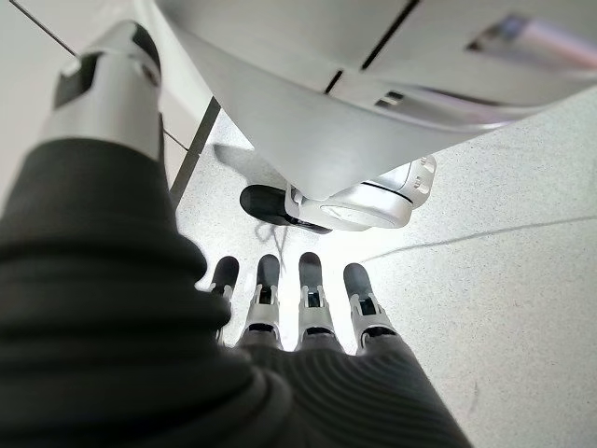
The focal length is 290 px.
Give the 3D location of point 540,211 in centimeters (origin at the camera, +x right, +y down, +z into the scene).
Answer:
(46.2, 0.8, 53.7)

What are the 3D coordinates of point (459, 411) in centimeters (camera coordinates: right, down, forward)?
(29.8, 33.8, 50.1)

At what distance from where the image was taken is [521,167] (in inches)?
21.45

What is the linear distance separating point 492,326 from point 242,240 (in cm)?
45.4

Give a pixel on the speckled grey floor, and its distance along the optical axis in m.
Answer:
(522, 308), 0.519 m

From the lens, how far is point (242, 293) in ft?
1.711

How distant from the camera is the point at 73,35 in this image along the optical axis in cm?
26.0

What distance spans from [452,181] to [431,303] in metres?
0.221

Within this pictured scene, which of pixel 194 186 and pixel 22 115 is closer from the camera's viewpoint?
pixel 22 115

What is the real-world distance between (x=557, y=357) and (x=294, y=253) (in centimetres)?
47.4

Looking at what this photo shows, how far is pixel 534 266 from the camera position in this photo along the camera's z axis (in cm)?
52.6

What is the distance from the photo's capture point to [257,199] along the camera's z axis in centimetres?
50.8

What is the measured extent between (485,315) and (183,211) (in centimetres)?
56.0

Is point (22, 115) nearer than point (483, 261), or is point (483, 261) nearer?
point (22, 115)

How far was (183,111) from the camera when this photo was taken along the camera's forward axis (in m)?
0.458

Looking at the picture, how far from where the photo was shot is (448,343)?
0.512 metres

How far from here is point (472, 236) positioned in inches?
20.91
